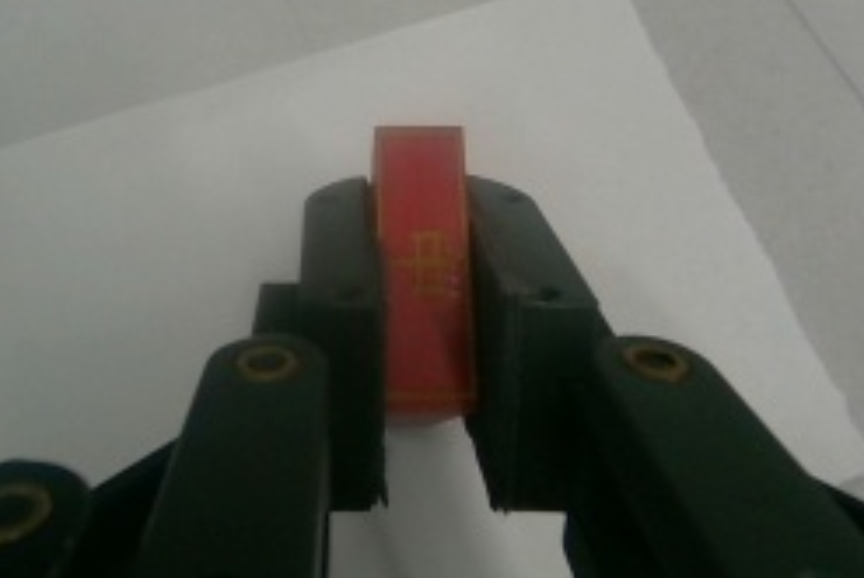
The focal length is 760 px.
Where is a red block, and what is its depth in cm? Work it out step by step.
Pixel: (421, 152)
Endpoints: (418, 126), (430, 423)
Apparent size = √((430 − 418)² + (423 − 126)²) = 297 px
Actual size ≈ 3.7 cm
Depth = focal length × actual size / apparent size = 760 × 3.7 / 297 = 9.5 cm
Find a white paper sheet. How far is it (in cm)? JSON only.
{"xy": [96, 239], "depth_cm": 13.9}
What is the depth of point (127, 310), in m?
0.134
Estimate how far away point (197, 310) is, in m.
0.133
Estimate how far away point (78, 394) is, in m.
0.129
